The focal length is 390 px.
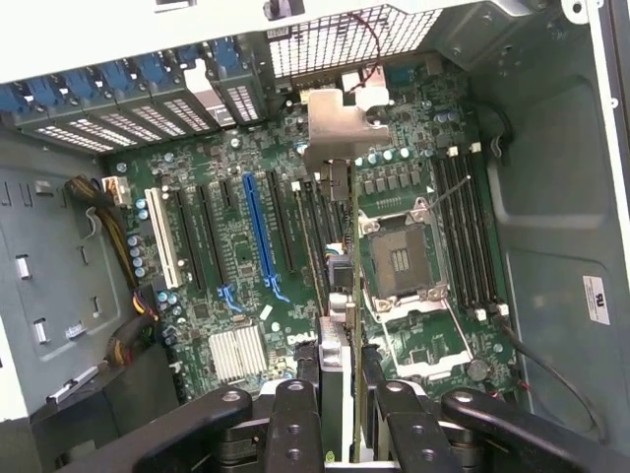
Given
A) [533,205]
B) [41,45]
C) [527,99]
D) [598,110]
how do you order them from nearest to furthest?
[41,45] → [598,110] → [527,99] → [533,205]

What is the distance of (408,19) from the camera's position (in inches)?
9.55

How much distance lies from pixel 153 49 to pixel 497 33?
198 millimetres

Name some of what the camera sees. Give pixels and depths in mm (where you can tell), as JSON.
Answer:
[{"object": "gpu", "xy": [338, 340]}, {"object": "CPU socket", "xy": [402, 260], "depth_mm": 345}]

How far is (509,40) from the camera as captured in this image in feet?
0.786

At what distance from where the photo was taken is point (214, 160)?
1.101 feet

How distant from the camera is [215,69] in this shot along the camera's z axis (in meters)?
0.226

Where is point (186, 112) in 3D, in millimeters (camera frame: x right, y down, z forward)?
(-89, -89, 269)

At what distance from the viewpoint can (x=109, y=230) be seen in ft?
1.042

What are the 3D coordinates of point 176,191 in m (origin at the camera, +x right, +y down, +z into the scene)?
(-0.117, -0.042, 0.329)

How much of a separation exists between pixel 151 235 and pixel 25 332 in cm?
13.8

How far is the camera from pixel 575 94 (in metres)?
0.225

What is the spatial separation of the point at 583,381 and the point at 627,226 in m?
0.134

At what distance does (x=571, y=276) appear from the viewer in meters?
0.263

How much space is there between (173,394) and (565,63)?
0.365 meters

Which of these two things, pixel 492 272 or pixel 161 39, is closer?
pixel 161 39

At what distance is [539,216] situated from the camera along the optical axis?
28.8 cm

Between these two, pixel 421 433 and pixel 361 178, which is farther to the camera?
pixel 361 178
